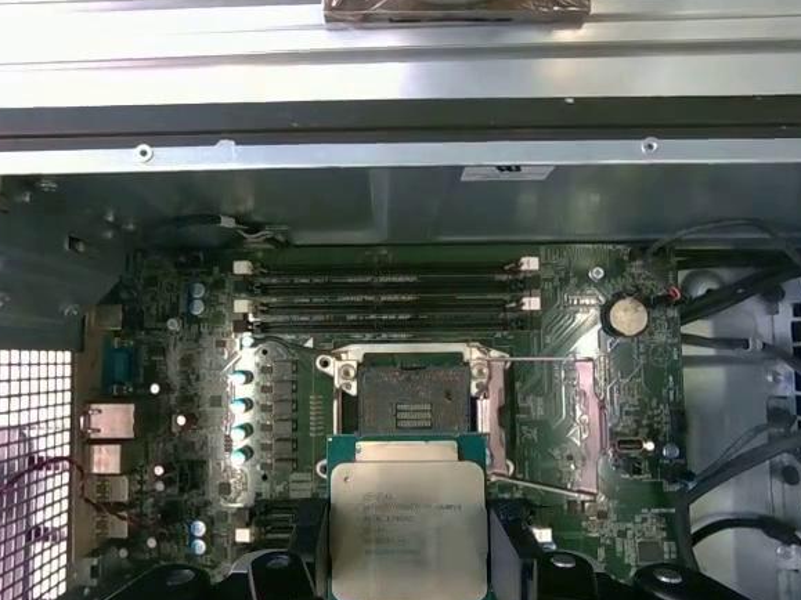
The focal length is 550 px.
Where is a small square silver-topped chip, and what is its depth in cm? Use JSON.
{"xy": [408, 521], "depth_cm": 15.2}
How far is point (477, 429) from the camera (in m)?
0.283
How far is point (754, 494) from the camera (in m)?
0.295
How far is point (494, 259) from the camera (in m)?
0.293
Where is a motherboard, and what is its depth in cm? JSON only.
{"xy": [356, 376], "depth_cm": 28.9}
